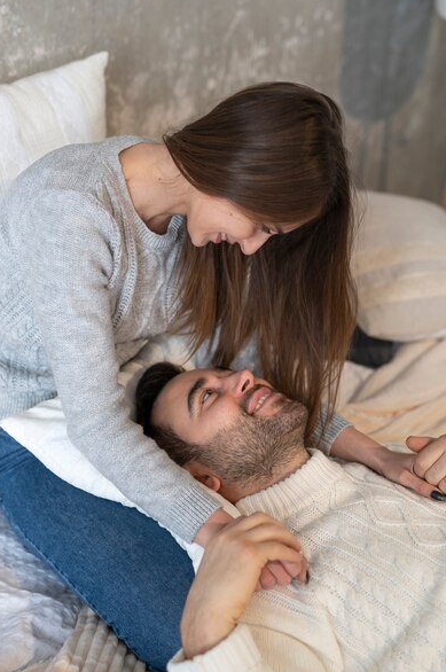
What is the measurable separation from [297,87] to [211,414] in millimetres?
521

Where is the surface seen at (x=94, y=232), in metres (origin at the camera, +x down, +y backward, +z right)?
(-0.15, -1.30, -0.19)

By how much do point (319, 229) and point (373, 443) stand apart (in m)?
0.39

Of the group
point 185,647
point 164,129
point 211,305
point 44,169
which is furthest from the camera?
point 164,129

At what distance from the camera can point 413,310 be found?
1.92 meters

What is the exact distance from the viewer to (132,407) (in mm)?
1516

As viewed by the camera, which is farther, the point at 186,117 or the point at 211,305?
the point at 186,117

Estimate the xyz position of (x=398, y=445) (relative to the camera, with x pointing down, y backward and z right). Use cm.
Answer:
(20, -163, 32)

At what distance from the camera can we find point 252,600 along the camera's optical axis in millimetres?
1199

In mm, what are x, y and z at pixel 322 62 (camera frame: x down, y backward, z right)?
(-761, -2459, 278)

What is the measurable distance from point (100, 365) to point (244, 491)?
32 centimetres

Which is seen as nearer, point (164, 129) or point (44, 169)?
point (44, 169)

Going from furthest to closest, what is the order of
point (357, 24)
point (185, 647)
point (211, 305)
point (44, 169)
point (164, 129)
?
point (357, 24) > point (164, 129) > point (211, 305) > point (44, 169) > point (185, 647)

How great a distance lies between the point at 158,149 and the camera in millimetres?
1359

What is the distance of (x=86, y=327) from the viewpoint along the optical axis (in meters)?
1.27

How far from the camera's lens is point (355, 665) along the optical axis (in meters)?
1.20

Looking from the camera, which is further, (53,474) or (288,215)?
(53,474)

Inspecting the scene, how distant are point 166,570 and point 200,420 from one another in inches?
9.6

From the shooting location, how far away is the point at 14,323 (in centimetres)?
143

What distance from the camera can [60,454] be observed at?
140 centimetres

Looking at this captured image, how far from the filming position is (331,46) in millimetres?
2461

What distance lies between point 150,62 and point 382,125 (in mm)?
1074

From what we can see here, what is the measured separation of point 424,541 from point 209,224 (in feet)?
1.87
